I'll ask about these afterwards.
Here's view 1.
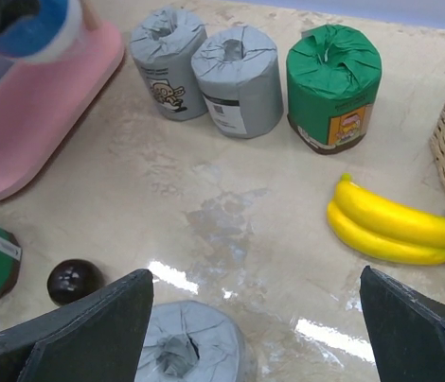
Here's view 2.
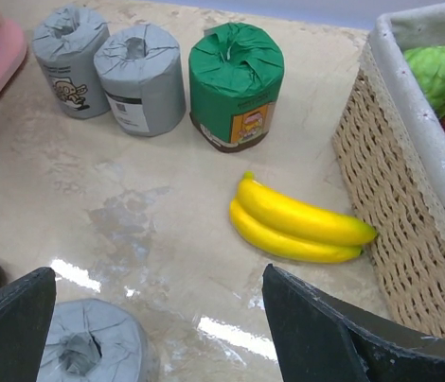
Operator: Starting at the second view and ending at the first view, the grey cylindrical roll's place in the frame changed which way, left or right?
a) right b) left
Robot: a
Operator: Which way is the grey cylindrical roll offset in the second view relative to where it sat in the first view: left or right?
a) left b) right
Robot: a
